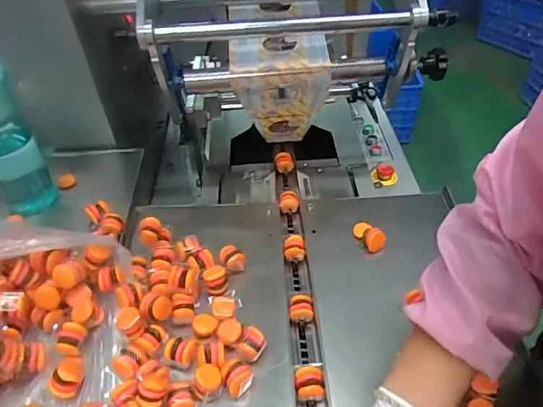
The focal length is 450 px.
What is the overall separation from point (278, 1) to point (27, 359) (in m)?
0.606

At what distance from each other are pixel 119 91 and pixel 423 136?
4.690 feet

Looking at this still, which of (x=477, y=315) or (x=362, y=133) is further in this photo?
(x=362, y=133)

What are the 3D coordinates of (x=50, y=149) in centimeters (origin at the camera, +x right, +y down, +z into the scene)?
(-38.5, -9.5, 78.8)

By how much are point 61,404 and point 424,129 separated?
1.903m

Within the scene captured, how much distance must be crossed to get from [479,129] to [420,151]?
0.337m

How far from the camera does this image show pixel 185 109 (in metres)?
0.742

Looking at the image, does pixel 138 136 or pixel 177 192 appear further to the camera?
pixel 138 136

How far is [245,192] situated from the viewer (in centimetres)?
83.6

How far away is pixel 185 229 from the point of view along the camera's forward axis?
2.919ft

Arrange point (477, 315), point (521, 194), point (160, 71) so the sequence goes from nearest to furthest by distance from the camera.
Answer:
point (521, 194), point (477, 315), point (160, 71)

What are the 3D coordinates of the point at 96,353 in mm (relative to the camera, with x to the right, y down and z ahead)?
(-203, 174, 524)

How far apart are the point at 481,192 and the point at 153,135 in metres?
0.929

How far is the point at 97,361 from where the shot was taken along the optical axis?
1.705 ft

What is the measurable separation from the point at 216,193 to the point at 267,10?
31.8 cm

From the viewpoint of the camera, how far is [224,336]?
1.758ft

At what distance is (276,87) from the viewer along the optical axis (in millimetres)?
686

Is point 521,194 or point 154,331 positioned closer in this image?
point 521,194

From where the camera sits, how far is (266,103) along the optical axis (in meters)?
0.714

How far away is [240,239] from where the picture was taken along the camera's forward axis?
0.920 metres

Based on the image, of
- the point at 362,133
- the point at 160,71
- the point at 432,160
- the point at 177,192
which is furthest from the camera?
the point at 432,160

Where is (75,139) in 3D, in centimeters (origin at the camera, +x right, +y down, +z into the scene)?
(-34.5, -11.2, 79.4)

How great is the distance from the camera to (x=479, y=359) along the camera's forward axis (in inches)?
14.52
